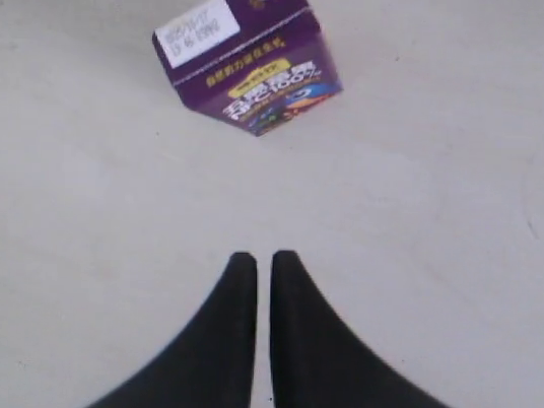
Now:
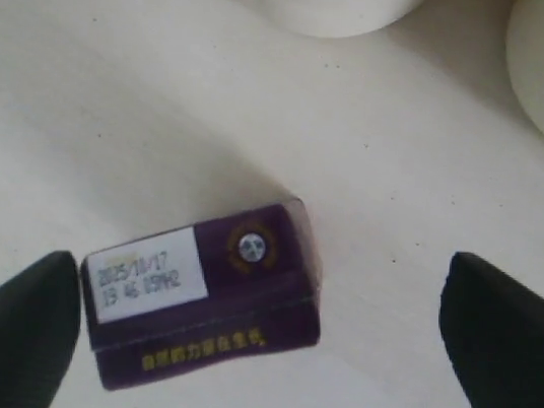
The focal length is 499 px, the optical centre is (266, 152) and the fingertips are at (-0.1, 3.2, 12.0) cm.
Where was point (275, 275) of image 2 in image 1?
[281, 2]
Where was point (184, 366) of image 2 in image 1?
[235, 77]
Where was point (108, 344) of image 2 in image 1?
[182, 78]
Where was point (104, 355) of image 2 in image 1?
[180, 86]
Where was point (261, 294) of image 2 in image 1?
[275, 16]
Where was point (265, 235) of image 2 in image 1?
out of view
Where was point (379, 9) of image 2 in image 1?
out of view
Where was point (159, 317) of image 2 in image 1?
[212, 52]
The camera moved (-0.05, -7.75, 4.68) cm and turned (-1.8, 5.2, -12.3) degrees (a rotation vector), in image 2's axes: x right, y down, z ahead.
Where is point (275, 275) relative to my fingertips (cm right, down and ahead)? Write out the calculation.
Match in image 1: (281, 2)
Lens distortion: small
Without the rotation = (281, 2) rotated by (1.8, -5.2, 12.3) degrees = (270, -13)
Disparity in y = -13 - 275 = -288 px
Pixels from centre = -13 - 152 = -165 px
Depth = (focal length * move down - pixels from centre * move ahead) / disparity = (499 * (-7.75) - (-165) * 4.68) / (-288) = (-3867.25 - (-772.2)) / (-288) = -3095.05 / (-288) = 10.7 cm
Right of the camera = (x - centre x) * depth / focal length = (275 - 266) * 10.7 / 499 = 0.2 cm
Down from the camera = (y - centre y) * depth / focal length = (275 - 152) * 10.7 / 499 = 2.6 cm
From the fingertips = (right, down, depth) - fingertips = (0.2, 2.6, 10.7) - (-0.1, 3.2, 12.0) = (0.3, -0.6, -1.3) cm
Between the fingers? yes
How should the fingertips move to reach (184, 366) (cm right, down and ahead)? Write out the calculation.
Match in image 1: (235, 77)
Lens distortion: small
Without the rotation = (235, 77) rotated by (1.8, -5.2, 12.3) degrees = (208, 50)
Disparity in y = 50 - 366 = -316 px
Pixels from centre = 50 - 152 = -102 px
Depth = (focal length * move down - pixels from centre * move ahead) / disparity = (499 * (-7.75) - (-102) * 4.68) / (-316) = (-3867.25 - (-477.36)) / (-316) = -3389.89 / (-316) = 10.7 cm
Right of the camera = (x - centre x) * depth / focal length = (184 - 266) * 10.7 / 499 = -1.8 cm
Down from the camera = (y - centre y) * depth / focal length = (366 - 152) * 10.7 / 499 = 4.6 cm
From the fingertips = (right, down, depth) - fingertips = (-1.8, 4.6, 10.7) - (-0.1, 3.2, 12.0) = (-1.7, 1.4, -1.3) cm
Between the fingers? yes
